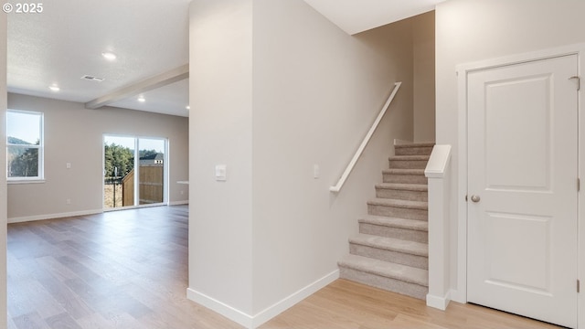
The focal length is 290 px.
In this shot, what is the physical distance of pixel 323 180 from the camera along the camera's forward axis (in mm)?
2818

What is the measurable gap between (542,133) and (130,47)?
4.27m

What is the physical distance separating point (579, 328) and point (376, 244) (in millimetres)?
1538

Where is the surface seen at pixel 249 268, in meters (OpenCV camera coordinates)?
(-0.32, 0.75, 2.11)

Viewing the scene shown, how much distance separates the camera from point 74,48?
3.56 m

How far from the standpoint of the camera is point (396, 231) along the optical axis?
122 inches

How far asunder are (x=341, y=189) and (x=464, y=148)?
3.93 ft

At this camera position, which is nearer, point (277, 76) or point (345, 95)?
point (277, 76)

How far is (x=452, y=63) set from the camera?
2.50m

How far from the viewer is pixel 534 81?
2.18 meters

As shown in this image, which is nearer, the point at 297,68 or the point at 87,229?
the point at 297,68

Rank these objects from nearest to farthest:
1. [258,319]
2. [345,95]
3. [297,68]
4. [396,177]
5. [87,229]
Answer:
[258,319] → [297,68] → [345,95] → [396,177] → [87,229]

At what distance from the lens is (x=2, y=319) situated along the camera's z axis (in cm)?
82

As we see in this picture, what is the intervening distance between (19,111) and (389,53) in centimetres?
727

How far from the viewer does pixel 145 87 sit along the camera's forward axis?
16.6 ft

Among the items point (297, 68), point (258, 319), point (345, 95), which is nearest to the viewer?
point (258, 319)

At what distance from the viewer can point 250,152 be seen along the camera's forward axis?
209 centimetres

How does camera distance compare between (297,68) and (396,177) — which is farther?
(396,177)

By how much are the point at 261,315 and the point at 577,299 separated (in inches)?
87.9

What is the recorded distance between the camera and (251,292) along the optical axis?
6.89 feet

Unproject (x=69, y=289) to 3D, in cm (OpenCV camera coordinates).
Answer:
(-213, 119, 277)

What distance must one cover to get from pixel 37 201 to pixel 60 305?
16.9ft

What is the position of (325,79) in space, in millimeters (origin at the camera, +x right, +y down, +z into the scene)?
(328, -832, 2850)
